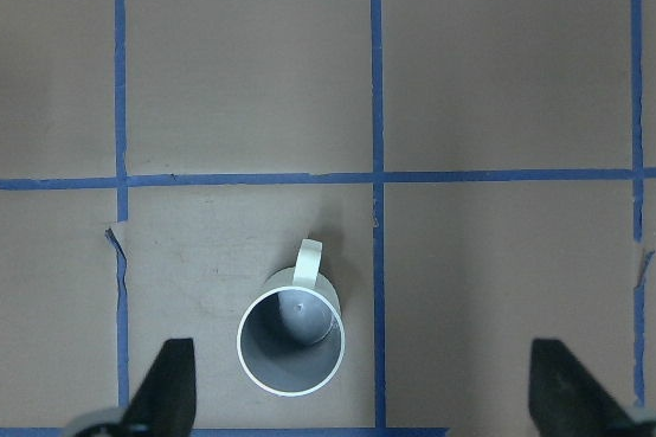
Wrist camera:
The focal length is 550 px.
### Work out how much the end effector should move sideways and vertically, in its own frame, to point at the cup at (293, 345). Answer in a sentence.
To center the cup at (293, 345) on the tool axis, the gripper moves 1.4 inches to the left and 6.2 inches down.

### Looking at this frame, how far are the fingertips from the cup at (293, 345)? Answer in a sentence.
The Euclidean distance from the gripper fingertips to the cup at (293, 345) is 14.6 inches.

